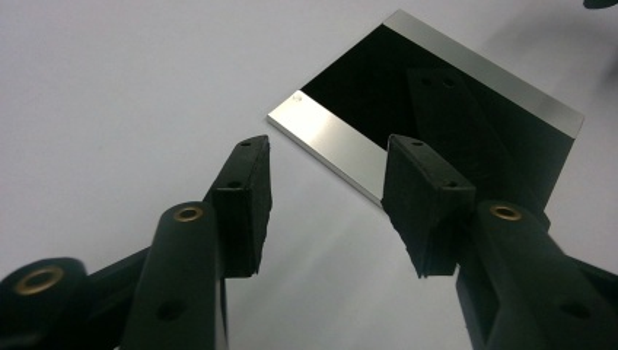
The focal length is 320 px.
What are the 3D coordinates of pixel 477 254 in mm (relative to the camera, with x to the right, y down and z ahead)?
(38, 18, 71)

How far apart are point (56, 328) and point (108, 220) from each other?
115 mm

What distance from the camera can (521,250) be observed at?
0.204 ft

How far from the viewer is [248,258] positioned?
0.272ft

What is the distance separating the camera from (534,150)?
203 millimetres

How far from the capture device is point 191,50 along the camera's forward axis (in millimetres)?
213

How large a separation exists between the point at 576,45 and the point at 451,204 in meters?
0.306

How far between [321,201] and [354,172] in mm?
27

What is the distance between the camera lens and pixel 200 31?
224 mm

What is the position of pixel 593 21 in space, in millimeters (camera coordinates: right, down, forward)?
(270, -146, 299)

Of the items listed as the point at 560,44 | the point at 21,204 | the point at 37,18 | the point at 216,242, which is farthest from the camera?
the point at 560,44

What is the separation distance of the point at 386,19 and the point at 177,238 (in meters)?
0.252

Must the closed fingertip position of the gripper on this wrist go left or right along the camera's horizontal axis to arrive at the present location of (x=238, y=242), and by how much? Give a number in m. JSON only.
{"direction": "left", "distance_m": 0.023}

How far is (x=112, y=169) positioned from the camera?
16.4 centimetres

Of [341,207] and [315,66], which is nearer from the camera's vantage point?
[341,207]

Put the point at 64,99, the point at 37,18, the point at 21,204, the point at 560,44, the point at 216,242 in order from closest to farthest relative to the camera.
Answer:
the point at 216,242
the point at 21,204
the point at 64,99
the point at 37,18
the point at 560,44

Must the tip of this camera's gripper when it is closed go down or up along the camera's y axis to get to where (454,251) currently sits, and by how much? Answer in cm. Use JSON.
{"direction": "down", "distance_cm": 2.4}

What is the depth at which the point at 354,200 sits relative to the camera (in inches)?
6.82

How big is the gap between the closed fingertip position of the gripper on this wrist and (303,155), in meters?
0.076

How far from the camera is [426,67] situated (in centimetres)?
23.0

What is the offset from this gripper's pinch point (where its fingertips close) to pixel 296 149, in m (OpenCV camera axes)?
(-0.012, -0.010, 0.077)

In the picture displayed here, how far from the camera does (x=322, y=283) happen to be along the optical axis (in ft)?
0.491

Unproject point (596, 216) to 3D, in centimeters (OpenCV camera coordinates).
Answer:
(17.3, 2.5, 18.9)

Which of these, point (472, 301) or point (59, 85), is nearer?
point (472, 301)

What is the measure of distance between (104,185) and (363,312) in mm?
142

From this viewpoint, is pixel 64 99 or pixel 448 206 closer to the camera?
pixel 448 206

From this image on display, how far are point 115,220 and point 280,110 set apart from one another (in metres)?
0.107
